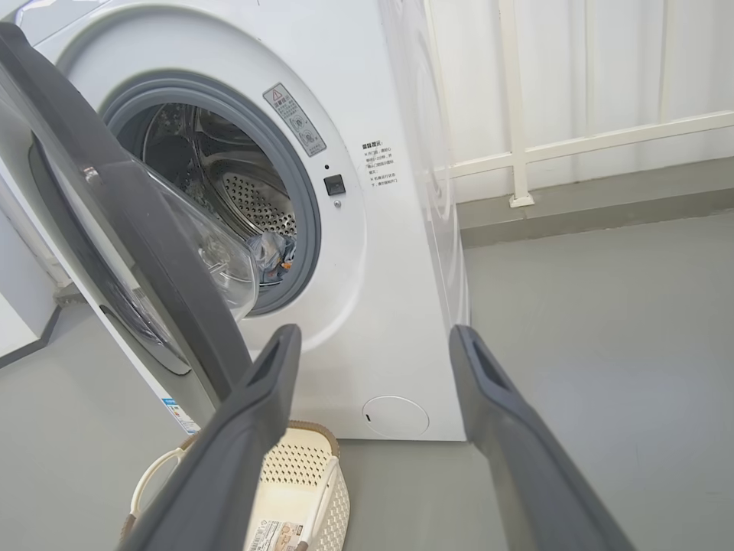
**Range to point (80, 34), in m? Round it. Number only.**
0.37

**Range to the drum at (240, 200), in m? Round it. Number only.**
0.78

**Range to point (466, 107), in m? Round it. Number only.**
1.04

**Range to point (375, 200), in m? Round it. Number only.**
0.39

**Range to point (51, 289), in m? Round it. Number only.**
1.55

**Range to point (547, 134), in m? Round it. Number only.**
1.04

